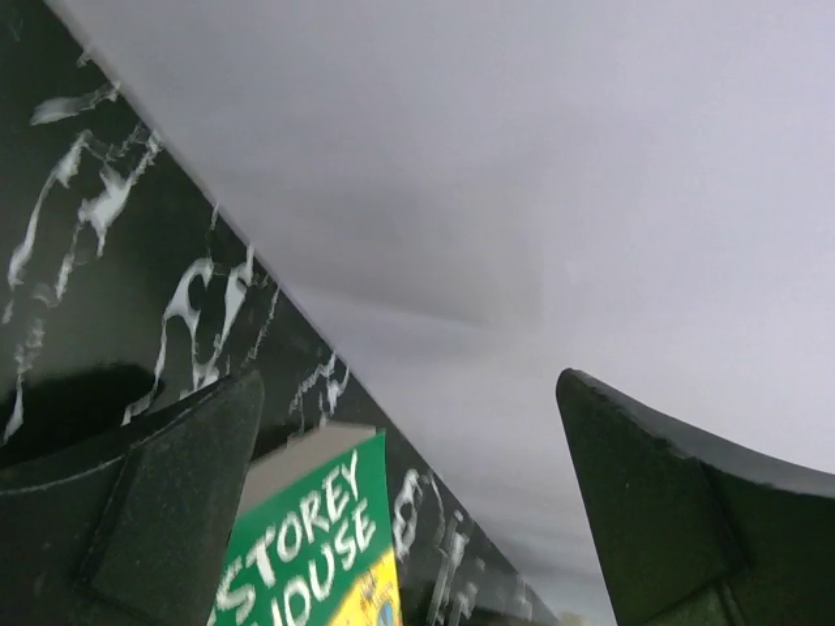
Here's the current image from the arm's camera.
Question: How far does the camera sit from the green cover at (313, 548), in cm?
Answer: 16.6cm

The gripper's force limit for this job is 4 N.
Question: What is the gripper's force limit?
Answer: The force limit is 4 N.

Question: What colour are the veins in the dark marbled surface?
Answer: The veins are white.

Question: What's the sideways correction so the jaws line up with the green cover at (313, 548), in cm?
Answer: left by 3.3cm

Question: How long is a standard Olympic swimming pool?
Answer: 50 metres

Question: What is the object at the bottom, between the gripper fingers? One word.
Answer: Book

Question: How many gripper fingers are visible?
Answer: Two fingers

